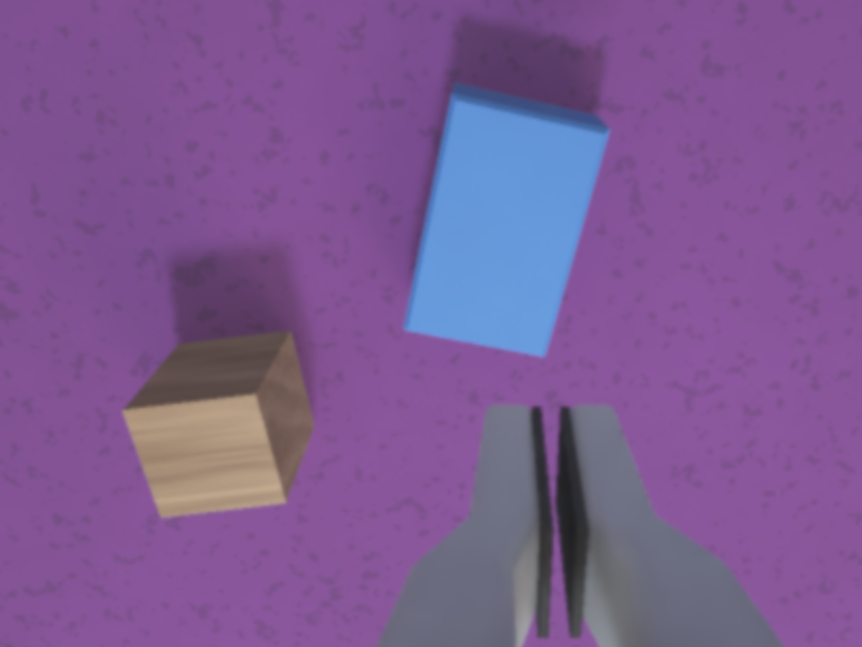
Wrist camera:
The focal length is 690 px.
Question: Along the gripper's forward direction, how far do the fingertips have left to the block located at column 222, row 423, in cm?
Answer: Approx. 5.2 cm.

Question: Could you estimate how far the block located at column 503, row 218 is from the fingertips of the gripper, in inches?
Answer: Estimated at 2.7 in.

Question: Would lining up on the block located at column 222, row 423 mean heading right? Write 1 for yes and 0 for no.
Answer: 0

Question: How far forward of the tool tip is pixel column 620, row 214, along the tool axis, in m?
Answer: 0.089 m along the approach axis.

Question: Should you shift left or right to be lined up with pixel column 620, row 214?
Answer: Right.

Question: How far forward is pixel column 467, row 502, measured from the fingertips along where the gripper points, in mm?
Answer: Something like 83 mm.

